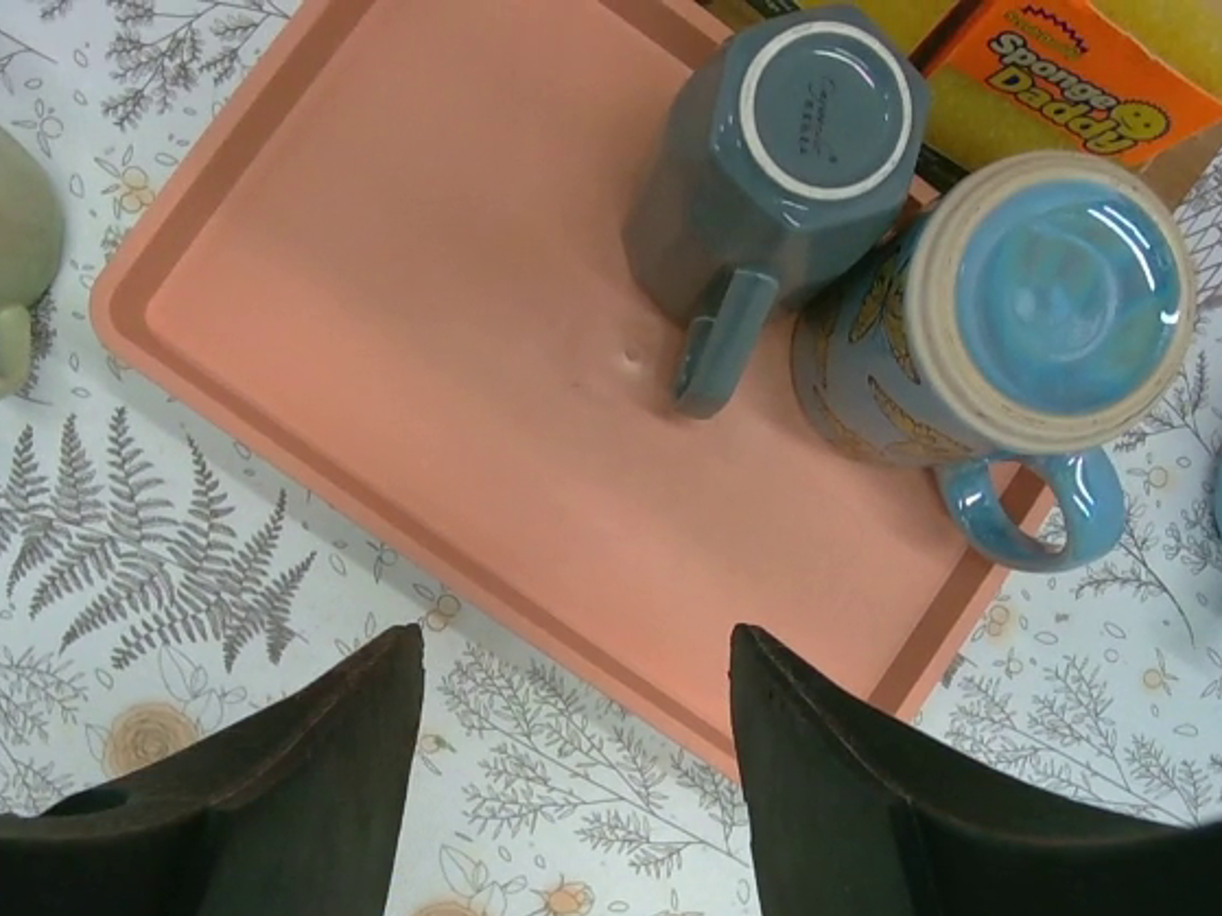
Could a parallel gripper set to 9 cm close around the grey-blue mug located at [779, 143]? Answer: yep
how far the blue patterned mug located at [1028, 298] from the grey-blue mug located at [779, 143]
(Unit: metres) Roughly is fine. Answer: approximately 0.08 m
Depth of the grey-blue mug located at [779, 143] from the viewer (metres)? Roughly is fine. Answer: approximately 0.23 m
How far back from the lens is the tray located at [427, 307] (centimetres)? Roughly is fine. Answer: approximately 33 cm
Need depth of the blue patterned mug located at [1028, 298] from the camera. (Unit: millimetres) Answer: approximately 230 mm
